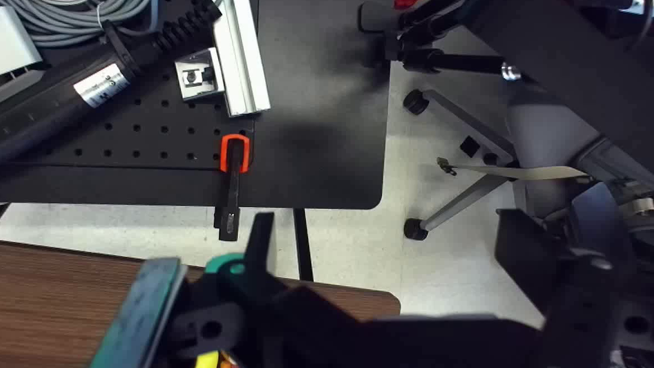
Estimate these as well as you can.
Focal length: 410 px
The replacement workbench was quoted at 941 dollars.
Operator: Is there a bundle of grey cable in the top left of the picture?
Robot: Yes, a coiled grey cable lies there.
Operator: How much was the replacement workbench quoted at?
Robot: 941 dollars
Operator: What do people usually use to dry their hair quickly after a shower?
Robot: A hair dryer
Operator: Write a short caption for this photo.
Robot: A robot's wrist camera looks down on a workshop table, a pale floor and a wood-look surface.
Operator: What distance is the clamp near <232, 197> from the camera at?
Robot: Roughly 39.6 cm.
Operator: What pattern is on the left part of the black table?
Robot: Rows of small holes
